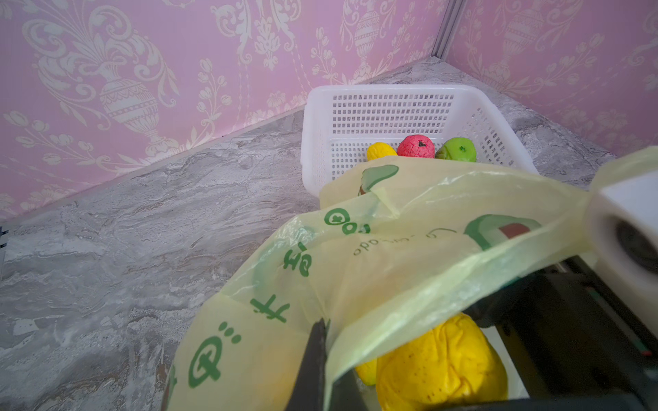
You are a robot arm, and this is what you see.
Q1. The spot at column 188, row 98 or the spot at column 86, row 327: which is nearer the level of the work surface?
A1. the spot at column 86, row 327

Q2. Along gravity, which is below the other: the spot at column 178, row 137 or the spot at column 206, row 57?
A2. the spot at column 178, row 137

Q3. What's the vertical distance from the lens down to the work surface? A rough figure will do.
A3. about 359 mm

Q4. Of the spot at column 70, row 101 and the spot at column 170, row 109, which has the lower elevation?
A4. the spot at column 170, row 109

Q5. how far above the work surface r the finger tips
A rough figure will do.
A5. about 253 mm

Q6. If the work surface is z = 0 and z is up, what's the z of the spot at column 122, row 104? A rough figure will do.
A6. about 114 mm

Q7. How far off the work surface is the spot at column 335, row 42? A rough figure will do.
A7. about 109 mm

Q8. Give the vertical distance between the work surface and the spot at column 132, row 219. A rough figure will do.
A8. about 0 mm

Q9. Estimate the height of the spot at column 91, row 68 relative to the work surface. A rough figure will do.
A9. about 175 mm

